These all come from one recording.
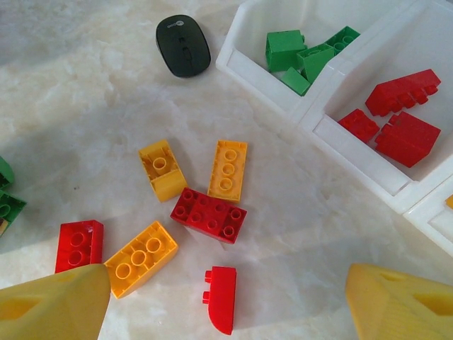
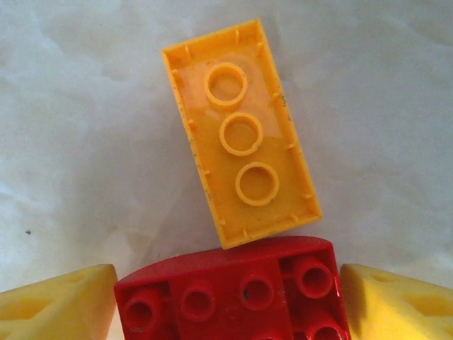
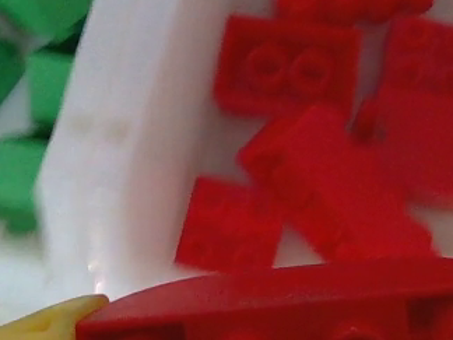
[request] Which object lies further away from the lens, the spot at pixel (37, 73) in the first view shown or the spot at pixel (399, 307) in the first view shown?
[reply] spot at pixel (37, 73) in the first view shown
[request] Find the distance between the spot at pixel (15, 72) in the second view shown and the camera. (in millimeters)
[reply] 98
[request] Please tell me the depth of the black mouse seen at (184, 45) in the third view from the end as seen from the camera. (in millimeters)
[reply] 332
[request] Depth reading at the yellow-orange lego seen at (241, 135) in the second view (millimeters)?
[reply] 88
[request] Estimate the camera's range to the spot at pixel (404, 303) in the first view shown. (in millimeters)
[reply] 65
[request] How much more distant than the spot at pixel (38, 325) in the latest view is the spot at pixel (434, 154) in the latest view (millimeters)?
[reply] 80
